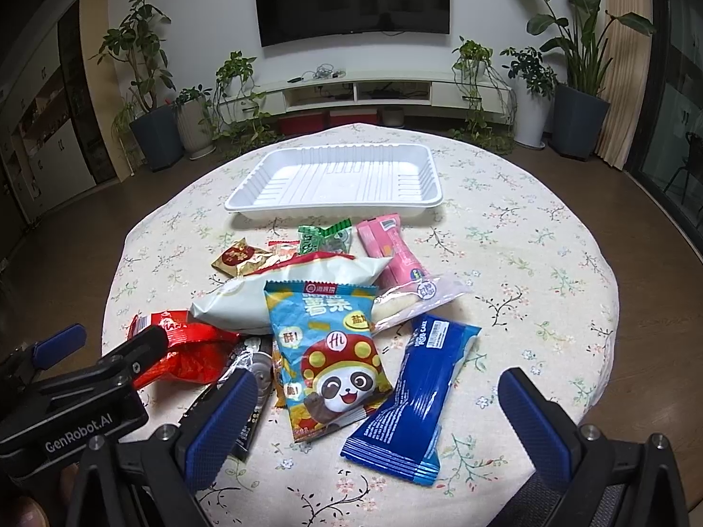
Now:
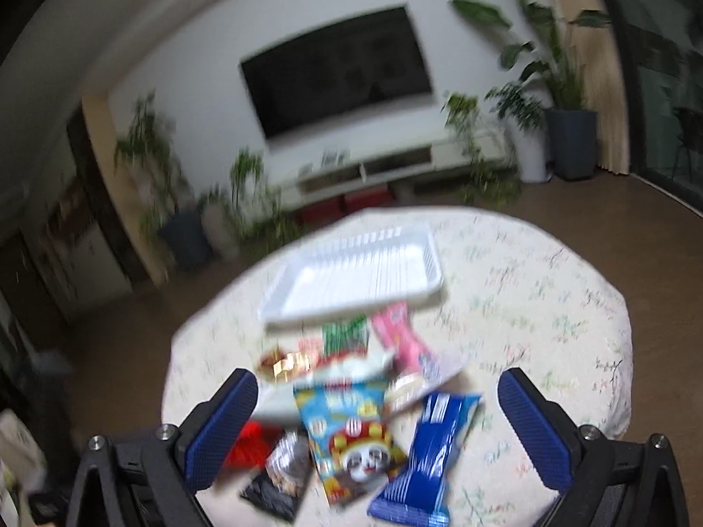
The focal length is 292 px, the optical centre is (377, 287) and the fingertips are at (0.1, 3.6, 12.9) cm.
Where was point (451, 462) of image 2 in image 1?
[445, 401]
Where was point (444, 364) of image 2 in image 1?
[440, 284]
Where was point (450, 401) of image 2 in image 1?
[450, 327]
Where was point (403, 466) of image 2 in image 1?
[386, 398]
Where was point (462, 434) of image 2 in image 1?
[456, 369]
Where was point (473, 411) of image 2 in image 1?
[469, 347]
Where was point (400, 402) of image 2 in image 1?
[388, 319]
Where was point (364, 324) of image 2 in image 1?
[348, 229]
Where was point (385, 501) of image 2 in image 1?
[365, 441]
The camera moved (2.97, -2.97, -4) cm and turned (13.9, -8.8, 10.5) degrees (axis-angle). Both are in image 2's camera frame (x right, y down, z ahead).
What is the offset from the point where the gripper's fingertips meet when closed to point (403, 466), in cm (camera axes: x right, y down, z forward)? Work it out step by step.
Match in image 1: (386, 398)
Lens distortion: significant, but it mostly cancels in the depth
With the camera's turn undone = (386, 398) rotated by (-13.9, 8.8, -10.5) degrees = (467, 484)
Parallax in x = 467 - 403 = 64 px
Pixels from centre = 467 - 377 = 90 px
Depth = (focal length * move right - pixels from centre * move ahead) / parallax = (292 * 2.97 - 90 * (-4)) / 64 = (867.24 - (-360)) / 64 = 1227.24 / 64 = 19.2 cm
Right of the camera ≈ 2.0 cm
Down from the camera ≈ 13.6 cm
From the fingertips = (right, down, depth) - fingertips = (2.0, 13.6, 19.2) - (0.1, 3.6, 12.9) = (1.9, 10.0, 6.3) cm
Between the fingers? no
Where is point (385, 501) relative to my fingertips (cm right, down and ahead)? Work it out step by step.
Match in image 1: (365, 441)
Lens distortion: significant, but it mostly cancels in the depth
With the camera's turn undone = (365, 441) rotated by (-13.9, 8.8, -10.5) degrees = (453, 545)
Parallax in x = 453 - 385 = 68 px
Pixels from centre = 453 - 377 = 76 px
Depth = (focal length * move right - pixels from centre * move ahead) / parallax = (292 * 2.97 - 76 * (-4)) / 68 = (867.24 - (-304)) / 68 = 1171.24 / 68 = 17.2 cm
Right of the camera ≈ 0.6 cm
Down from the camera ≈ 15.6 cm
From the fingertips = (right, down, depth) - fingertips = (0.6, 15.6, 17.2) - (0.1, 3.6, 12.9) = (0.5, 12.0, 4.3) cm
Between the fingers? no
